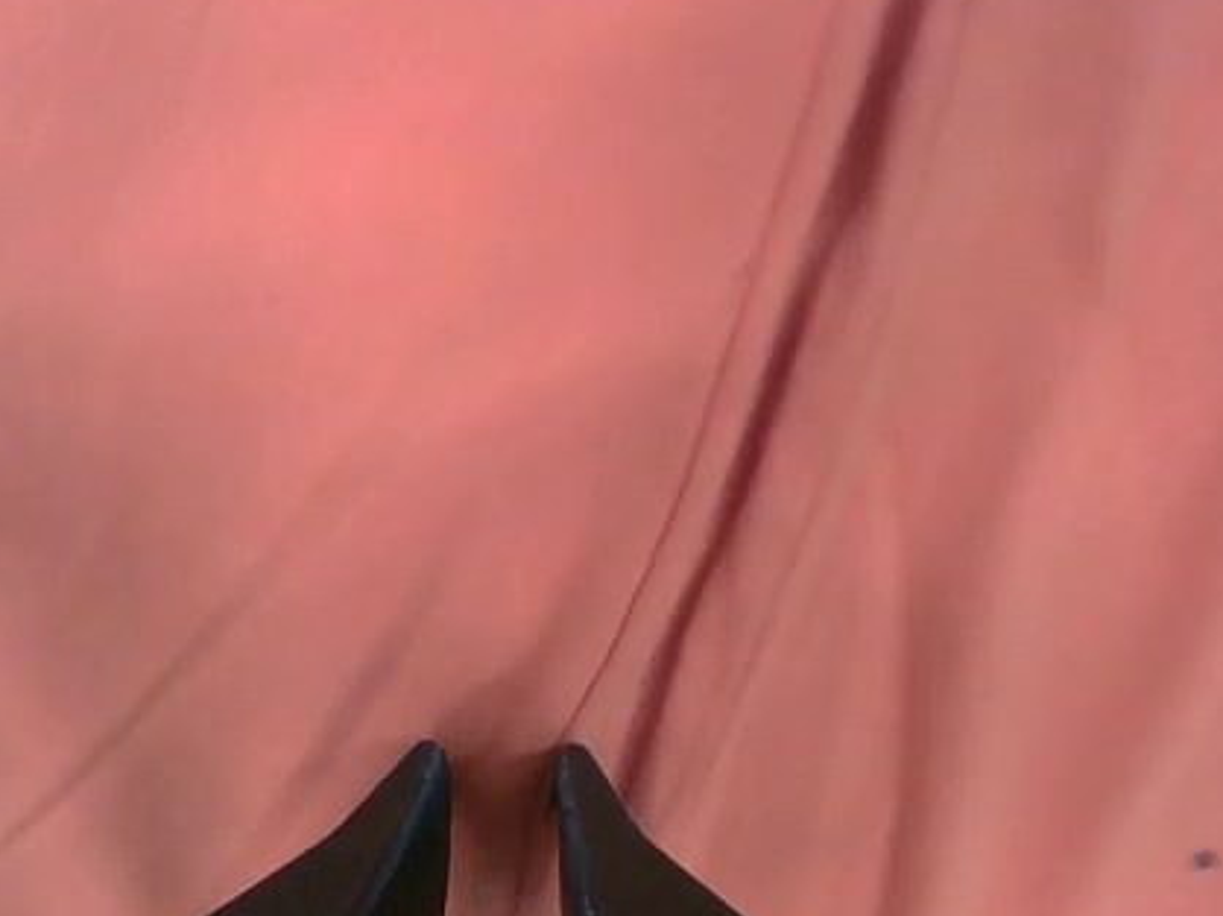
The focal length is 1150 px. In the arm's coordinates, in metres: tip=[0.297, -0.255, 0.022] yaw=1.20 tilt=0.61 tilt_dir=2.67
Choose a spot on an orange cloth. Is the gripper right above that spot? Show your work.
Orange cloth: at (867, 373)
Going straight down, the gripper lands at: (496, 755)
Gap right in the picture ≈ 0.047 m
Gap up in the picture ≈ 0.050 m
Picture right, in the arm's axes = (cos(yaw), sin(yaw)) = (cos(1.20), sin(1.20)) = (0.362, 0.932)
Picture up, in the arm's axes = (-sin(yaw), cos(yaw)) = (-0.932, 0.362)
Move = gap right × picture right + gap up × picture up = 0.047 × (0.362, 0.932) + 0.050 × (-0.932, 0.362) = (-0.030, 0.062) m
New position = tip + move = (0.297, -0.255) + (-0.030, 0.062) = (0.267, -0.193) m
Length of the move = √((-0.030)² + 0.062²) = 0.069 m
Lined up (within 0.02 m)? 0.069 ≥ 0.02, so no
